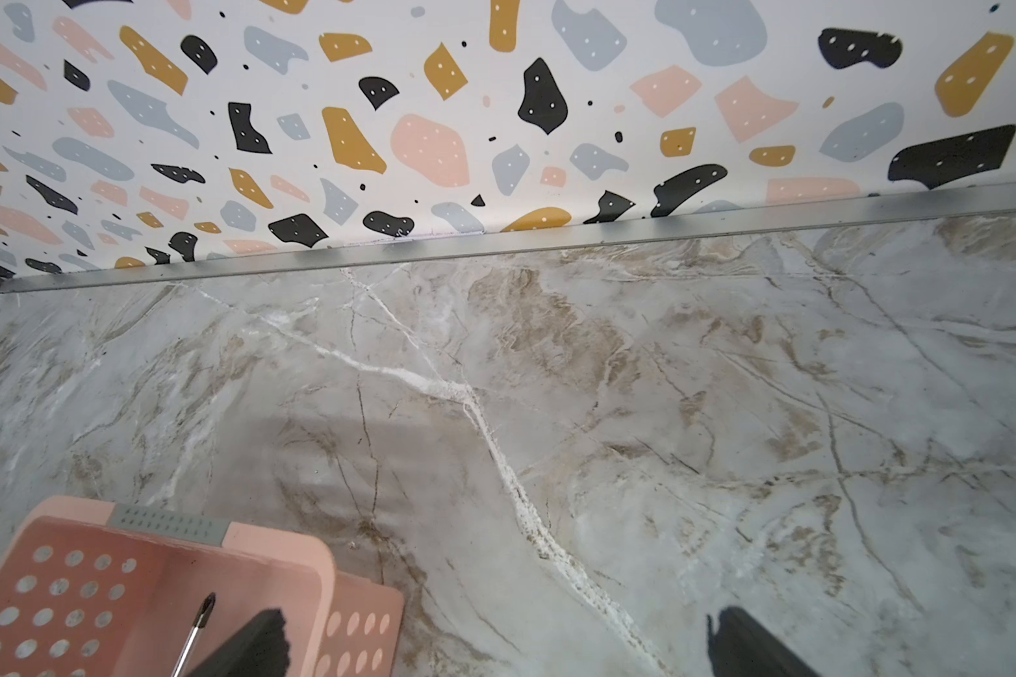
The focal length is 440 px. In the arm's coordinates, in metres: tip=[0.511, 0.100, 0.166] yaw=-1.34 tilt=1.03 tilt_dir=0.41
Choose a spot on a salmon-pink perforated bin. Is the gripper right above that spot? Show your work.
Salmon-pink perforated bin: pixel (105, 576)
Where the gripper would land: (580, 644)
Error right in the image: about -0.279 m
Error up in the image: about 0.035 m
Image right, in the arm's axes = (cos(yaw), sin(yaw)) = (cos(-1.34), sin(-1.34)) = (0.229, -0.973)
Image up, in the arm's axes = (-sin(yaw), cos(yaw)) = (0.973, 0.229)
Move = error right * image right + error up * image up = -0.279 * (0.229, -0.973) + 0.035 * (0.973, 0.229) = (-0.030, 0.279) m
Target = tip + move = (0.511, 0.100) + (-0.030, 0.279) = (0.481, 0.379) m
Distance to move = sqrt((-0.030)^2 + 0.279^2) = 0.281 m
Lined up (within 0.02 m)? 0.281 >= 0.02, so no
